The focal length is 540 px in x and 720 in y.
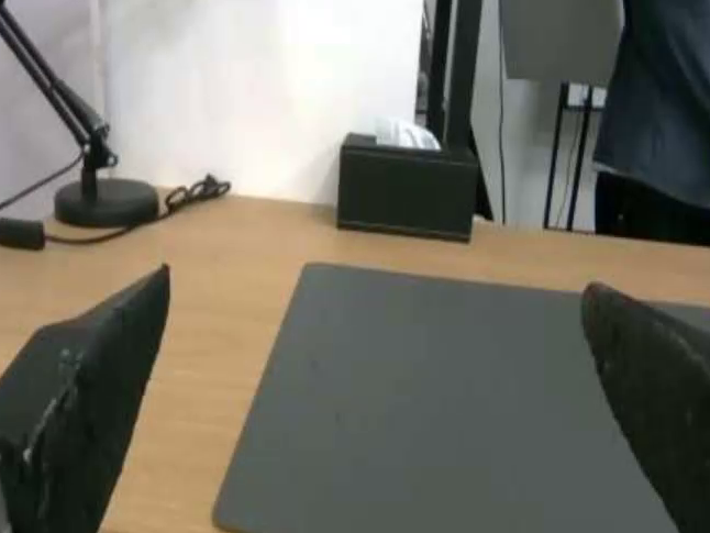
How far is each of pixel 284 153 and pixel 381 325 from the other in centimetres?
44.2

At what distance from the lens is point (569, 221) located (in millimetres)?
2887

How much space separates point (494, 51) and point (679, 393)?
2982mm

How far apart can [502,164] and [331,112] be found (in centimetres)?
227.1

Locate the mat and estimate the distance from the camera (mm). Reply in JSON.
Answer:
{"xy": [465, 420], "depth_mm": 410}

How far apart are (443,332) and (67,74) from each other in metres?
0.70

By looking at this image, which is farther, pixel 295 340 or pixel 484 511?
pixel 295 340

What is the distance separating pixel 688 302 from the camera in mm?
664

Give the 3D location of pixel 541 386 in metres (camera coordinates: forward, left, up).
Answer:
(0.461, -0.159, -0.077)

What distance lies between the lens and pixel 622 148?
122.2 centimetres

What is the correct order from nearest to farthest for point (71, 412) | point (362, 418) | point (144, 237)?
point (71, 412), point (362, 418), point (144, 237)

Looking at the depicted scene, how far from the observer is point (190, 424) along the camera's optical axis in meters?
0.38

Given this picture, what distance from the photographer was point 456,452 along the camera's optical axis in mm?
375

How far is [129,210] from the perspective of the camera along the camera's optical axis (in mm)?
723

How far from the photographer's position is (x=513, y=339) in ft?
1.76

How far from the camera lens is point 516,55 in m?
2.08

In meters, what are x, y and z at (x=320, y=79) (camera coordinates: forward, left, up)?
(0.878, 0.056, 0.226)

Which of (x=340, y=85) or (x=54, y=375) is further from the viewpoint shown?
(x=340, y=85)
